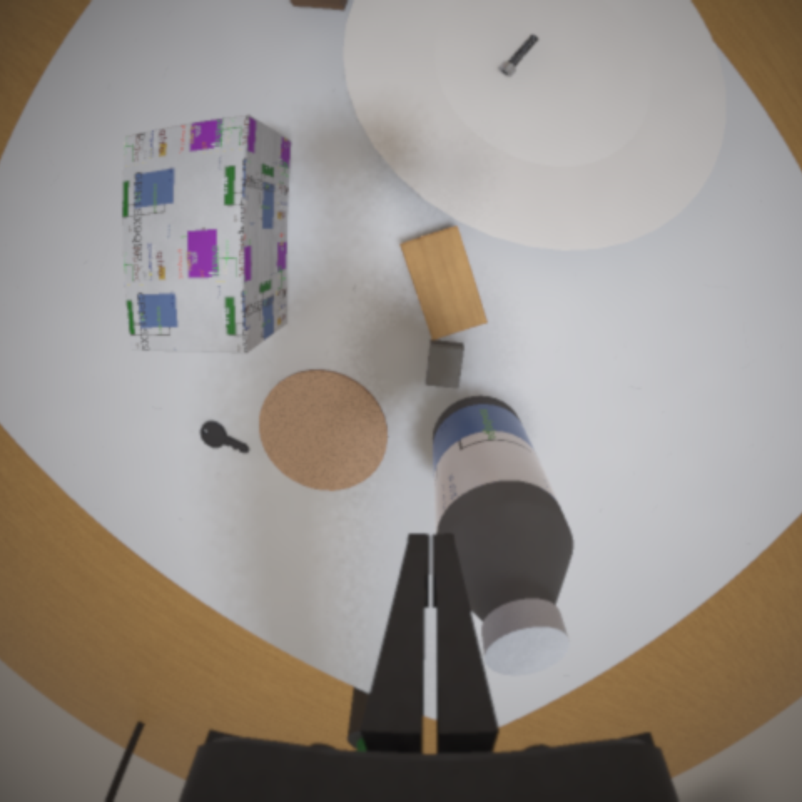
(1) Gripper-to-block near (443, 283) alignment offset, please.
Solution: Right by 0.6 cm, then up by 6.7 cm.
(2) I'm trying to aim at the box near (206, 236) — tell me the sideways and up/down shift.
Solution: Left by 10.2 cm, then up by 9.8 cm.
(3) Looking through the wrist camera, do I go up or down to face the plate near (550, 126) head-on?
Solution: Up.
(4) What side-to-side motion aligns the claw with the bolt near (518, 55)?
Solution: Right by 4.8 cm.
